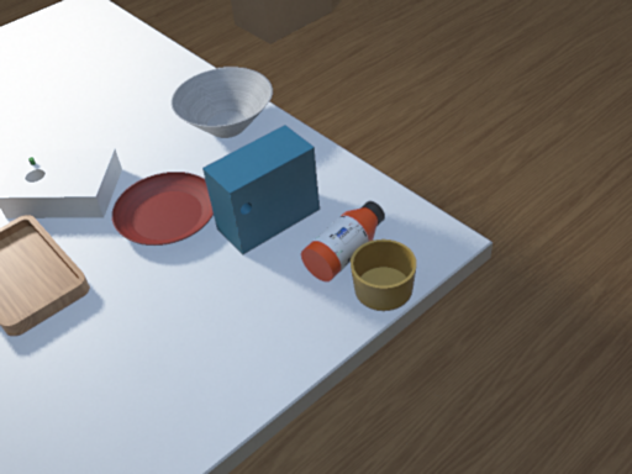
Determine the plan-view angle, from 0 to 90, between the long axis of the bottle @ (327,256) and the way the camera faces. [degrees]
45

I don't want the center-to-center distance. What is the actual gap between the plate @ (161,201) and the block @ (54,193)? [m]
0.016

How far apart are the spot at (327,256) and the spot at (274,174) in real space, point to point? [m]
0.111

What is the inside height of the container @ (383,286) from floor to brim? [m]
0.040

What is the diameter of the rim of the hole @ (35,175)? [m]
0.026

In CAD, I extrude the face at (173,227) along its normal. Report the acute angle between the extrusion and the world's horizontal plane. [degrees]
90

